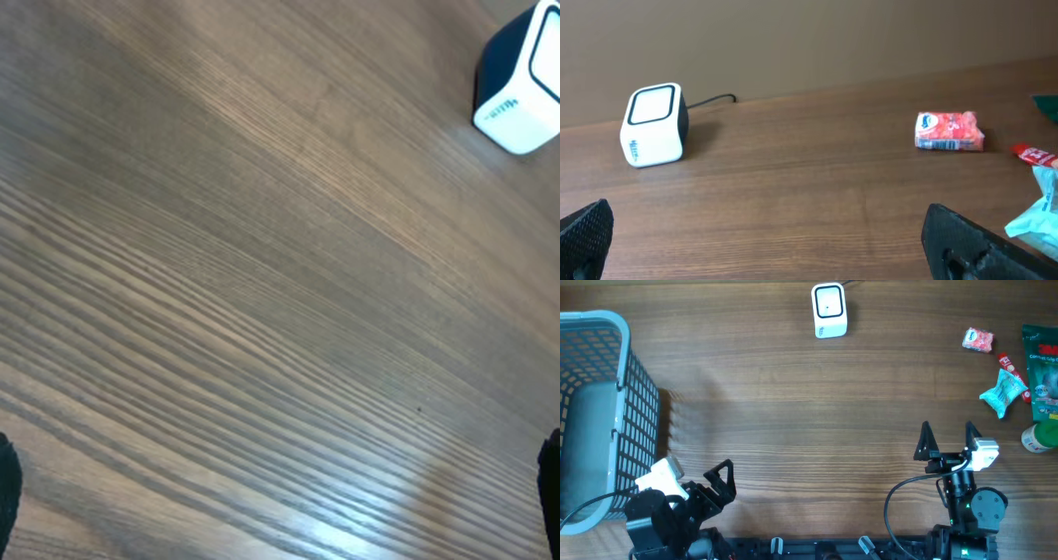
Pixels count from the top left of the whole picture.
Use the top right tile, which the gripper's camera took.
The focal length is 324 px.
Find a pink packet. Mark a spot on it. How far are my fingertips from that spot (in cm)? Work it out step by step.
Where the fingertips would meet: at (767, 218), depth ~ 9.5 cm
Pink packet: at (949, 130), depth ~ 39.0 cm
Ahead = object depth - fingertip depth = 39.0 - 9.5 = 29.5 cm
Right of the fingertips ~ 22.1 cm
Down from the fingertips ~ 0.2 cm
Straight-line distance = sqrt(ahead**2 + right**2 + down**2) = sqrt(29.5**2 + 22.1**2 + 0.2**2) = 36.9 cm
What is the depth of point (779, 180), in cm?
40.7
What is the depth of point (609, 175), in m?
0.49
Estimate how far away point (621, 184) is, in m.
0.46
